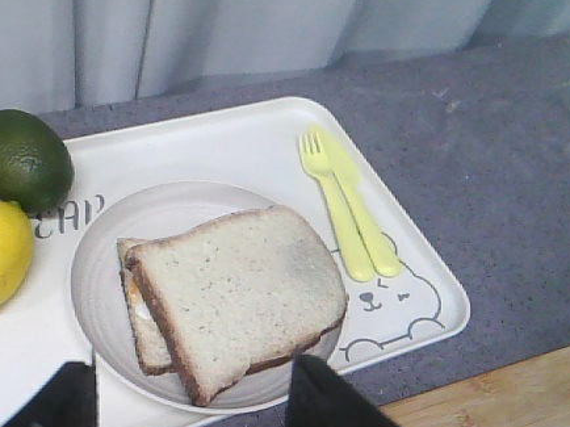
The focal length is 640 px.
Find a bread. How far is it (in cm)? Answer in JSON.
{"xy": [243, 291], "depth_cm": 42.7}
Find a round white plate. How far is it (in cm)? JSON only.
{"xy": [167, 209], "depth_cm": 53.0}
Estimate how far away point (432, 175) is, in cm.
59.9
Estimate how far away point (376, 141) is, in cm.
61.9
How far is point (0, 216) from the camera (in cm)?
42.4
